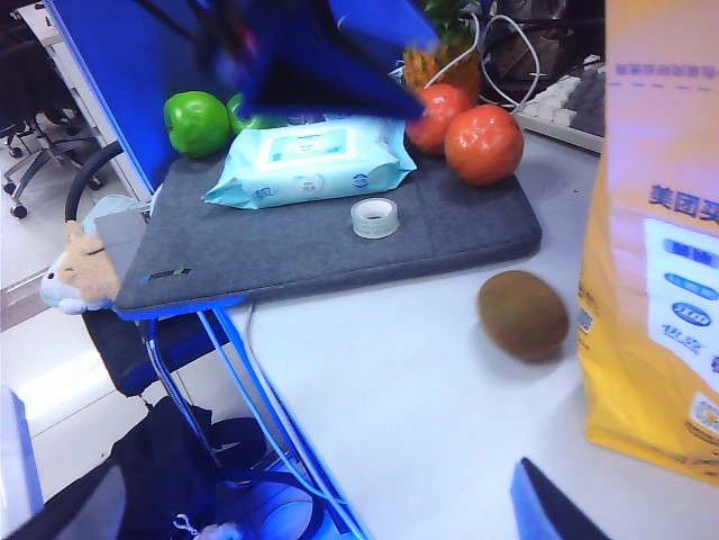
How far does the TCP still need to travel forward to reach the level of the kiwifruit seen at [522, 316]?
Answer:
approx. 23.9 cm
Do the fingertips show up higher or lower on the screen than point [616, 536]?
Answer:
higher
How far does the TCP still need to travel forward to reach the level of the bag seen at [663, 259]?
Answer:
approx. 11.4 cm
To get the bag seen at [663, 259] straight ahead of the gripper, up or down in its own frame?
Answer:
down
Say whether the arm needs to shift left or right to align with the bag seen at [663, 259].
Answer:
right
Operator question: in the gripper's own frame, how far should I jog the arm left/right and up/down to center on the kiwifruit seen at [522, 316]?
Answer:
11.8 cm to the right, 14.3 cm down
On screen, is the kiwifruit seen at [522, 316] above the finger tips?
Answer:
yes
